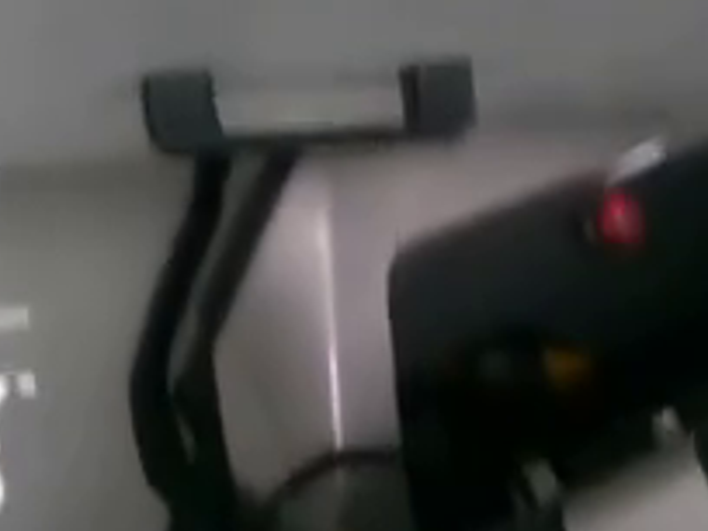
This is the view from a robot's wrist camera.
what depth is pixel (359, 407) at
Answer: 0.517 metres.
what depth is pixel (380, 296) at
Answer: 0.530 metres.
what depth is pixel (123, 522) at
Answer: 0.729 metres.
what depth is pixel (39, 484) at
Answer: 0.725 metres.
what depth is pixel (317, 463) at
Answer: 0.497 metres.
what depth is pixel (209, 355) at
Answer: 0.530 metres.
